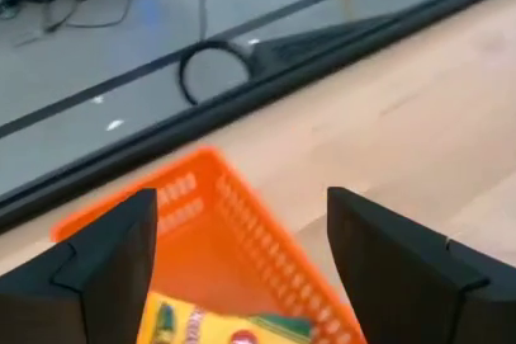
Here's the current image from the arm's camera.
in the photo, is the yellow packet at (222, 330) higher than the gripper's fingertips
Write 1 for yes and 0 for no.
0
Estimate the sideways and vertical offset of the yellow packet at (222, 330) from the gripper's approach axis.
right by 0.1 cm; down by 11.9 cm
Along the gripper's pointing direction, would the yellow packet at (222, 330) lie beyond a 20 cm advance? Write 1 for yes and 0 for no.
0
